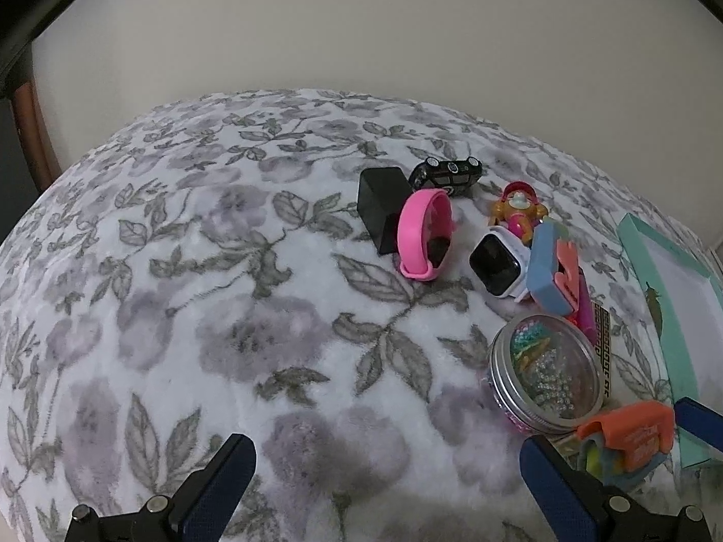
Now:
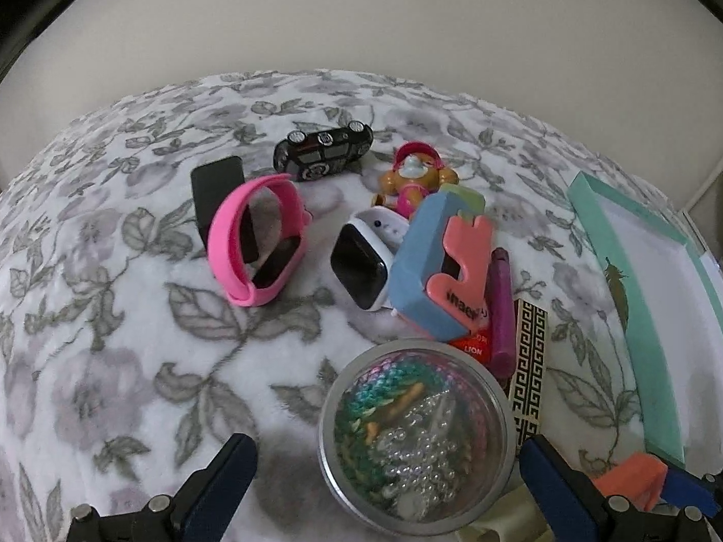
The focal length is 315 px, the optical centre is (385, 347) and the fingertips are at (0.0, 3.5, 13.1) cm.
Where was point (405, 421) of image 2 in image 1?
[543, 359]
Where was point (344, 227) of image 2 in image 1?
[487, 236]
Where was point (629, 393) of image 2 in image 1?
[663, 381]
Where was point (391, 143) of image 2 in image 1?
[488, 177]
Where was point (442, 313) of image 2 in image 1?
[561, 296]
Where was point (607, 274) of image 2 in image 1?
[646, 294]
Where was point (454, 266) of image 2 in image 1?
[563, 270]
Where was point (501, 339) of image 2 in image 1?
[587, 321]
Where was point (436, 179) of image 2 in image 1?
[534, 211]
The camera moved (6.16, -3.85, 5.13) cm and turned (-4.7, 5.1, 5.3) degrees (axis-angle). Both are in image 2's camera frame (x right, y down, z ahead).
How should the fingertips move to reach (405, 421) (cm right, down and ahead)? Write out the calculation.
Match in image 1: (543, 359)
Lens distortion: too large to triangulate
Depth by eye ≈ 10.3 cm
Right of the camera = (x − centre x) × depth ÷ focal length = (405 − 385) × 10.3 ÷ 315 = 0.7 cm
Down from the camera = (y − centre y) × depth ÷ focal length = (421 − 347) × 10.3 ÷ 315 = 2.4 cm
From the fingertips = (right, down, depth) − fingertips = (0.7, 2.4, 10.3) − (0.0, 3.5, 13.1) = (0.7, -1.1, -2.8) cm
Between the fingers? maybe
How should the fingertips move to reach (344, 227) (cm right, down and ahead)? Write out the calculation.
Match in image 1: (487, 236)
Lens distortion: too large to triangulate
Depth by eye ≈ 13.7 cm
Right of the camera ≈ -1.9 cm
Down from the camera ≈ -5.5 cm
From the fingertips = (right, down, depth) − fingertips = (-1.9, -5.5, 13.7) − (0.0, 3.5, 13.1) = (-1.9, -9.0, 0.6) cm
Between the fingers? no
